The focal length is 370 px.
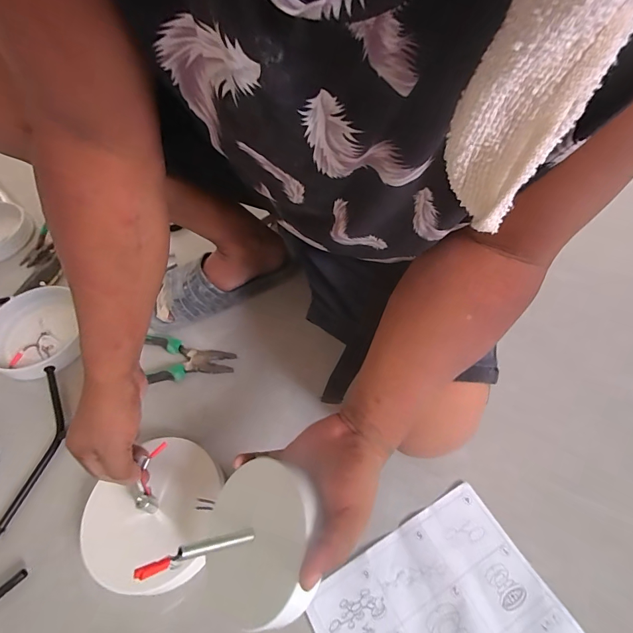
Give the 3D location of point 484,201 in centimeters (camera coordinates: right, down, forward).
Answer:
(7.5, -5.1, 16.6)

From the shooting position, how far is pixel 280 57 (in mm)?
178

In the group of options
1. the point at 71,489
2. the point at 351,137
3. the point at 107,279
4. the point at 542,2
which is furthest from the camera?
the point at 71,489

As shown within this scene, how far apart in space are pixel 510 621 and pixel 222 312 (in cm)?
49.1

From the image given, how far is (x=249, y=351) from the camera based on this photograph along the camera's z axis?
55.9 centimetres

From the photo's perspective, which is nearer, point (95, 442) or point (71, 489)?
point (95, 442)

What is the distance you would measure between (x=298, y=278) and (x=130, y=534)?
1.279 ft

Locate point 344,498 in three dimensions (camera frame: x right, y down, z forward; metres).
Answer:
(0.021, 0.133, 0.270)

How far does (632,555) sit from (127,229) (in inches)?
22.16

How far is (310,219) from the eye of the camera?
331mm

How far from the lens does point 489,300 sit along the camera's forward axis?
282 millimetres

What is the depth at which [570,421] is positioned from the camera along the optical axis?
0.482m

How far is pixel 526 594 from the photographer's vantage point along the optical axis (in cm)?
34.1

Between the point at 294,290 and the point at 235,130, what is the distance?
35.7 cm

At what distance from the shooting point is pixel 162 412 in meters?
0.495

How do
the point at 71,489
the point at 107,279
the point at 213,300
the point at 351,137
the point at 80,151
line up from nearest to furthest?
the point at 351,137 → the point at 80,151 → the point at 107,279 → the point at 71,489 → the point at 213,300

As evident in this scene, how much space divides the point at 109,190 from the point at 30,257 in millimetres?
517

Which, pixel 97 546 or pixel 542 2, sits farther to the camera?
pixel 97 546

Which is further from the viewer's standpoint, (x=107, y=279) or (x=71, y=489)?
(x=71, y=489)

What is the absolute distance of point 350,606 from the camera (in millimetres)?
349

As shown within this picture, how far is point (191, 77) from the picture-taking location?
0.786ft

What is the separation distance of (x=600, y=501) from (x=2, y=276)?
0.959 m

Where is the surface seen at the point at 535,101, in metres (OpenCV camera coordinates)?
(0.079, -0.078, 0.134)
